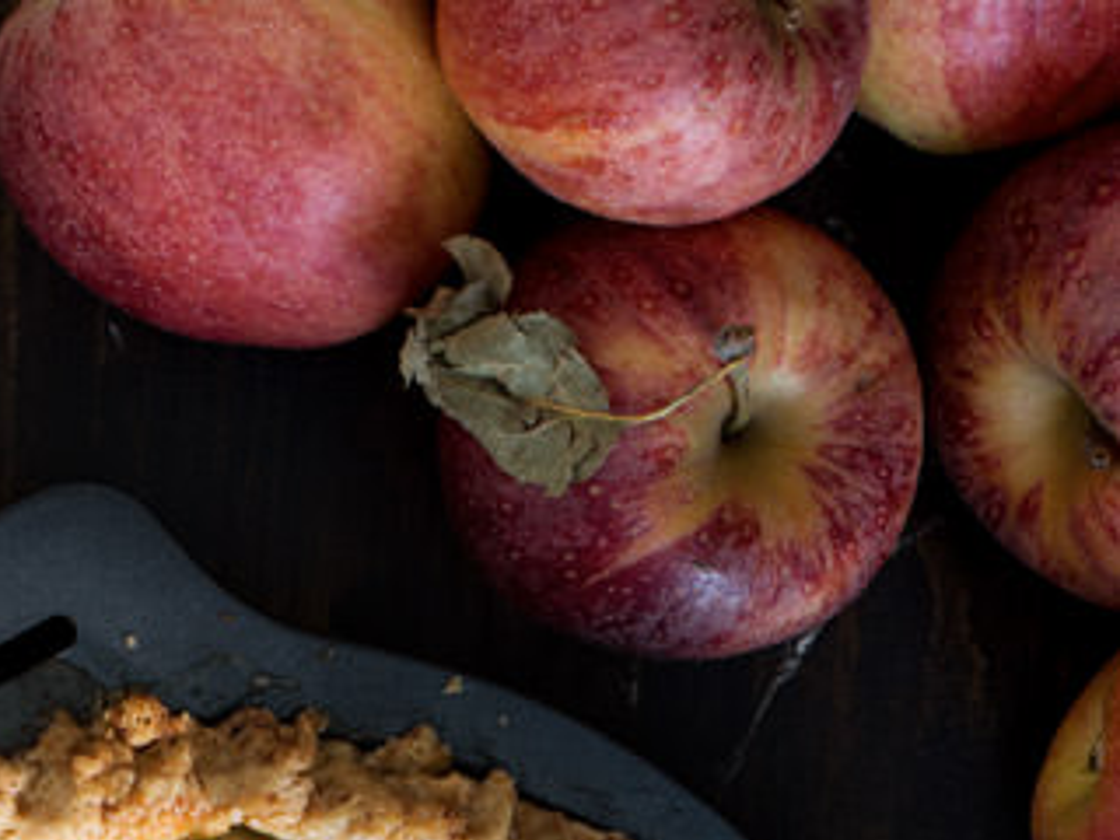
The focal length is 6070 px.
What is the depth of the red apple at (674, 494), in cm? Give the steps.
Endpoints: (440, 434), (926, 434)
Real size ≈ 7.8 cm
Apparent size = 926 - 440 = 486 px
Depth = focal length × real size / apparent size = 6070 × 7.8 / 486 = 97.4 cm
